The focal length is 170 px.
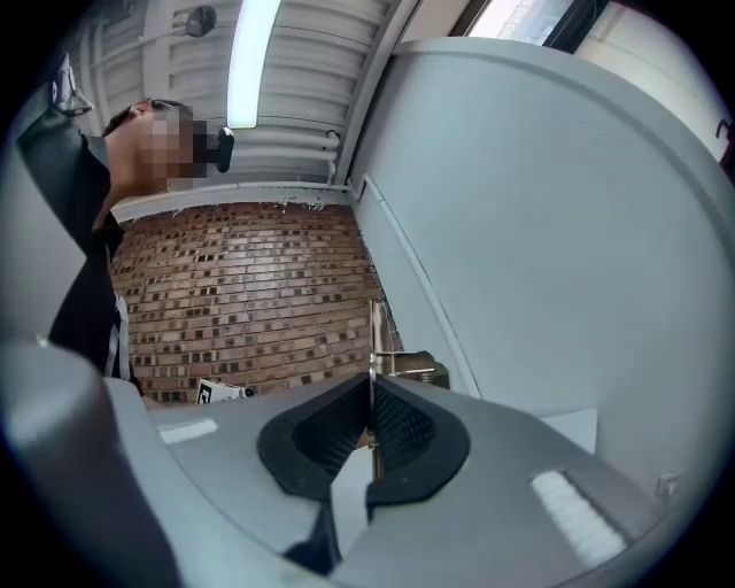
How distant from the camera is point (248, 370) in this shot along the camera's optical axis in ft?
2.196

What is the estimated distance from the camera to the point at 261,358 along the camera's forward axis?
0.717 meters

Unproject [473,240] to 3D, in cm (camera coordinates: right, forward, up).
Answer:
(36.7, 56.3, 17.2)

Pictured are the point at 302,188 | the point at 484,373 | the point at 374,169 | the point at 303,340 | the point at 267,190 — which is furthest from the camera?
the point at 302,188

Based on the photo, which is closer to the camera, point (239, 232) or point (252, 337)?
point (252, 337)

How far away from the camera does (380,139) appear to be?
1004 mm

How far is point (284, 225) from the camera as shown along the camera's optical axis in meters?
1.163

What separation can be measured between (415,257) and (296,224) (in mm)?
926

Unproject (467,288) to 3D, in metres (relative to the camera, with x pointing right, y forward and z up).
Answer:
(0.360, 0.604, -0.002)

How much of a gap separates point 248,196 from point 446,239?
1.544m

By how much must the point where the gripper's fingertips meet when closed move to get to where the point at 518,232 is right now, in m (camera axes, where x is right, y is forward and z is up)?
(0.445, 0.309, 0.219)

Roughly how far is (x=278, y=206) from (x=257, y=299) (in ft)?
2.758

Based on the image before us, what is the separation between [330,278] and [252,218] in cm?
77.5

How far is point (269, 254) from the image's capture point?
100.7cm

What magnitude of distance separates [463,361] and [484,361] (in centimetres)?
8.2

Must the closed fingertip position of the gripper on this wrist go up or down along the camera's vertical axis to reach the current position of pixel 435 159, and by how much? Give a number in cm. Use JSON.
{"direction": "up", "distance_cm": 63.1}

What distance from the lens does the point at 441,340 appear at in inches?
28.45

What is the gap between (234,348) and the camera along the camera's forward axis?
691 mm

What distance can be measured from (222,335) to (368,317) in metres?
0.799

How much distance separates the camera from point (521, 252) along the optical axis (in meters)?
0.414

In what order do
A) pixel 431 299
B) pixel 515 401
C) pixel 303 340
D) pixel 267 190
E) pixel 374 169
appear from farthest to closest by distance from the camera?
pixel 267 190
pixel 374 169
pixel 303 340
pixel 431 299
pixel 515 401

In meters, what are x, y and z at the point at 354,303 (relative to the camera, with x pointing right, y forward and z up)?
(-0.106, 1.046, -0.094)

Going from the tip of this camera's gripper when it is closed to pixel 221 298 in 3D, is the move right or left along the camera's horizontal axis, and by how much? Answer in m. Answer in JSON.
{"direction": "left", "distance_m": 0.813}

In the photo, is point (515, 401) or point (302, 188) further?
point (302, 188)

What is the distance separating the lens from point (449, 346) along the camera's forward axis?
68.1cm

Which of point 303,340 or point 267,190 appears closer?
point 303,340

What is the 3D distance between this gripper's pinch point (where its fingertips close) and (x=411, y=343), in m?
0.884
